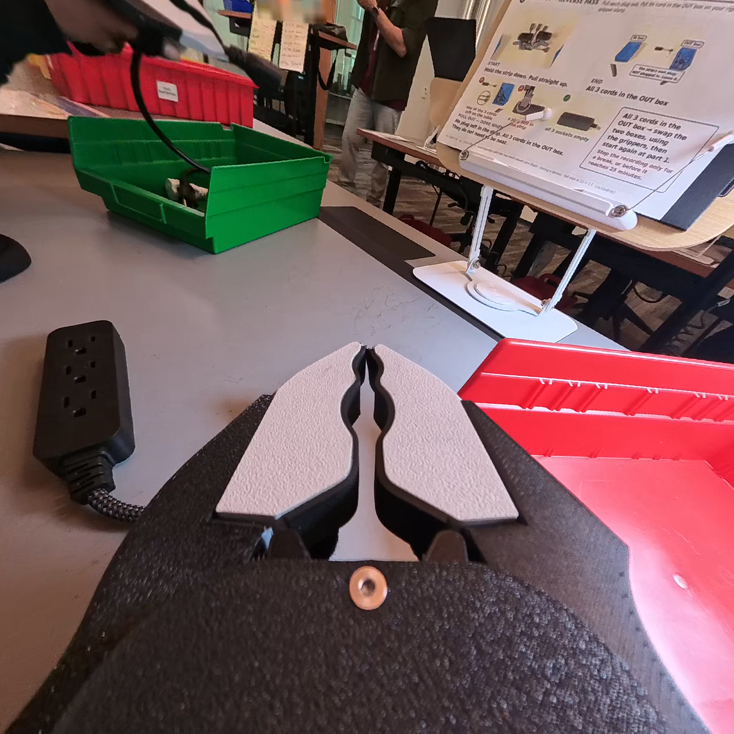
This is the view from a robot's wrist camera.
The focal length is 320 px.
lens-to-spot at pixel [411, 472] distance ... 7.3cm
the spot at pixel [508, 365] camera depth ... 19.7cm
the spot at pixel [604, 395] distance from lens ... 22.5cm
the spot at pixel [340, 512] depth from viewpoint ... 7.2cm
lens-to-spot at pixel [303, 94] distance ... 306.8cm
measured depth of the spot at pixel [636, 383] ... 22.2cm
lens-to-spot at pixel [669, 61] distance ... 28.8cm
